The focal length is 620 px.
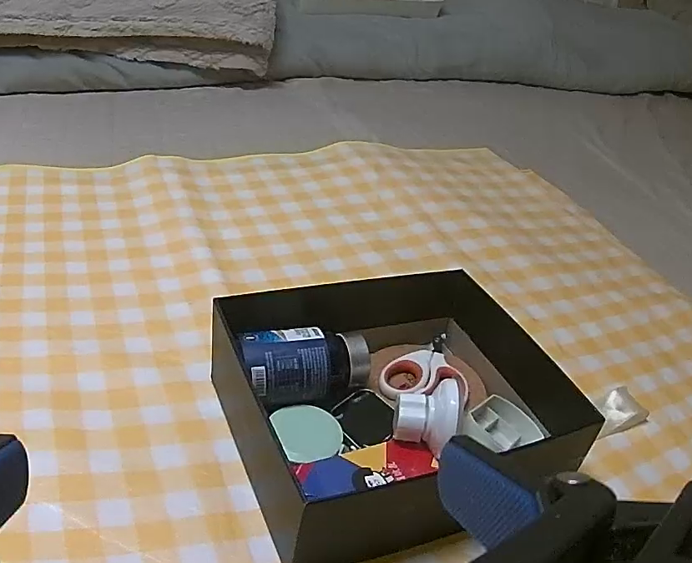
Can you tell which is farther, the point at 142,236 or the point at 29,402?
the point at 142,236

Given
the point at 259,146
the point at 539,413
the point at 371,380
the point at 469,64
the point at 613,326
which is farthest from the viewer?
the point at 469,64

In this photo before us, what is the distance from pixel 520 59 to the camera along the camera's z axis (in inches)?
50.62

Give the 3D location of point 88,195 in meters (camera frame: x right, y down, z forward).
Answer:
(-0.281, -0.097, 0.640)

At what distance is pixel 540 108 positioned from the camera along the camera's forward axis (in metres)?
1.182

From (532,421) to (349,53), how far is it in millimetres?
900

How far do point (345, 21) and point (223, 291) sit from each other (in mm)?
793

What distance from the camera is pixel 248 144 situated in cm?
82.0

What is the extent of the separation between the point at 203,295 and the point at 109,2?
633mm

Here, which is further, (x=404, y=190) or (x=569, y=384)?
(x=404, y=190)

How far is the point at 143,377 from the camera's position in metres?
0.421

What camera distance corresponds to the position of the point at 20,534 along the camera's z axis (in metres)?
0.280

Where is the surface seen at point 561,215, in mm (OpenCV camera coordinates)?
(284, -86, 779)

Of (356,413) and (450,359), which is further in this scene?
(450,359)

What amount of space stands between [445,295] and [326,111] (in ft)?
1.877

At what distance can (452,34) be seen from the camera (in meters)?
1.223

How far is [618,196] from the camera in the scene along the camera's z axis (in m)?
0.869

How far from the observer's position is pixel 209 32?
94.8 centimetres

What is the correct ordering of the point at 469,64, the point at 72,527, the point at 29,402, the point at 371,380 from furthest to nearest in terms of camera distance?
the point at 469,64, the point at 371,380, the point at 29,402, the point at 72,527

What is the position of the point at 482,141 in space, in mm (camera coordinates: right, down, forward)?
(224, -221, 967)

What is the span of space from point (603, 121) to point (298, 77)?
2.057ft

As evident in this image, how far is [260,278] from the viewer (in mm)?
560

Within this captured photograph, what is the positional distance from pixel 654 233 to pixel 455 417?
569 millimetres
